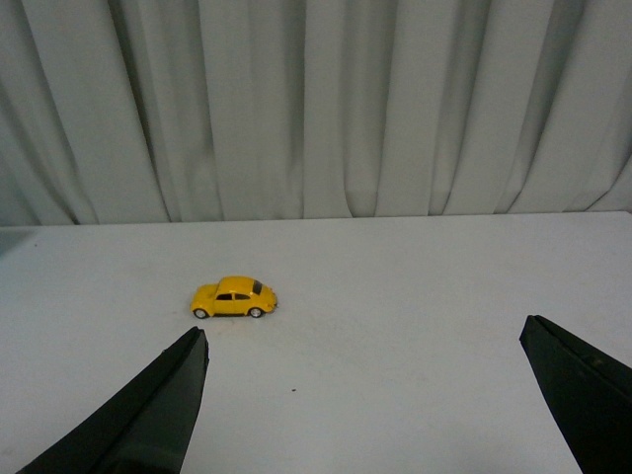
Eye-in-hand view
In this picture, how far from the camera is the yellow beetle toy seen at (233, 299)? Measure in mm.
461 mm.
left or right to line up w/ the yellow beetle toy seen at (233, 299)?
Left.
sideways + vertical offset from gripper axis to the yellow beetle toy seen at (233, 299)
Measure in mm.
106 mm left, 220 mm down.
